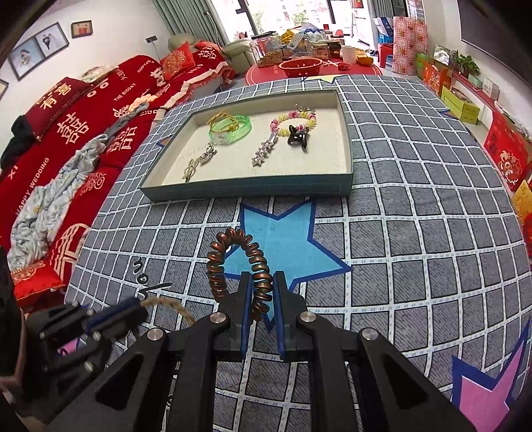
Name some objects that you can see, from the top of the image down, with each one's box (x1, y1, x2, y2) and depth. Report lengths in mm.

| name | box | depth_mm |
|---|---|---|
| red plastic basket | [279, 57, 323, 78] | 680 |
| shallow white box | [140, 90, 353, 201] | 225 |
| yellow hair tie | [206, 110, 239, 133] | 314 |
| green bracelet | [209, 115, 252, 145] | 327 |
| silver hair clip | [251, 132, 278, 166] | 262 |
| silver hair clip | [182, 142, 217, 183] | 296 |

